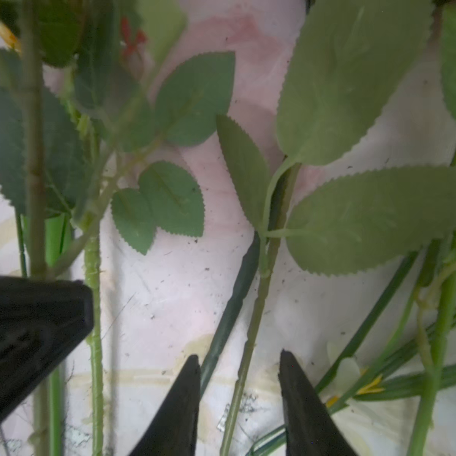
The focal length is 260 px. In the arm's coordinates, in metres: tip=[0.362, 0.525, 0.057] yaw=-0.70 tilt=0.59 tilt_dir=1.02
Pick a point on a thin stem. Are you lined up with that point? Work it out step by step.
Thin stem: pixel (251, 344)
Where the gripper would land: (244, 341)
Error right in the picture ≈ 0.003 m
Error up in the picture ≈ -0.001 m
Picture right, in the arm's axes = (cos(yaw), sin(yaw)) = (cos(-0.70), sin(-0.70)) = (0.765, -0.644)
Picture up, in the arm's axes = (-sin(yaw), cos(yaw)) = (0.644, 0.765)
Move = error right × picture right + error up × picture up = 0.003 × (0.765, -0.644) + (-0.001) × (0.644, 0.765) = (0.002, -0.003) m
Target = tip + move = (0.362, 0.525) + (0.002, -0.003) = (0.364, 0.522) m
Length of the move = √(0.002² + (-0.003)²) = 0.004 m
Lined up (within 0.02 m)? 0.004 < 0.02, so yes
